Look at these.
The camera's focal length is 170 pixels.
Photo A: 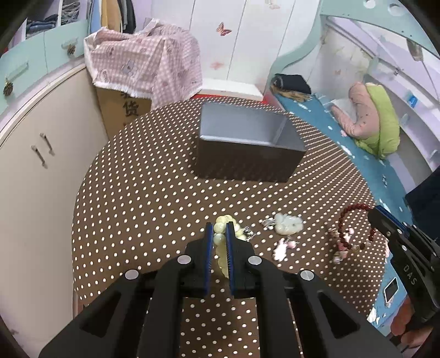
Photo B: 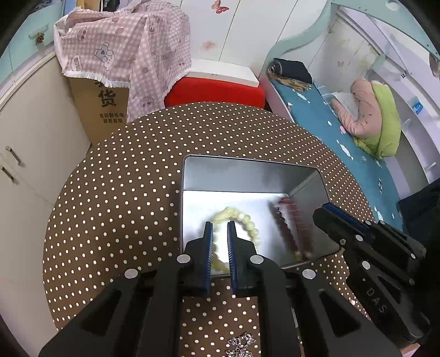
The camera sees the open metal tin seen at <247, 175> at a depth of 174 millimeters.
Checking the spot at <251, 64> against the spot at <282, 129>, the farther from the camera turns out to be the spot at <251, 64>.
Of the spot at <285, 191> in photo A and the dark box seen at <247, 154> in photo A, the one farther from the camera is the spot at <285, 191> in photo A.
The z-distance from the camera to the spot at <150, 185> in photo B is 190 millimeters.
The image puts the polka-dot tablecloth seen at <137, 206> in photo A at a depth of 199 millimeters.
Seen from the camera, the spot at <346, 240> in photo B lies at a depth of 98 millimeters.
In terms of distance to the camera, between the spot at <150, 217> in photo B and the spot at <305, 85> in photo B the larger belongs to the spot at <305, 85> in photo B.
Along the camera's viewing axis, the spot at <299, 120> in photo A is 411 millimeters out.
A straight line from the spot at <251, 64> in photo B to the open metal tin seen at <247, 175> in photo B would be 1493 millimeters long.
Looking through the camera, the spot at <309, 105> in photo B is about 1047 millimeters away.
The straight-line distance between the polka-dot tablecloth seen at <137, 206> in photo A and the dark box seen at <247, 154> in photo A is 155 millimeters.
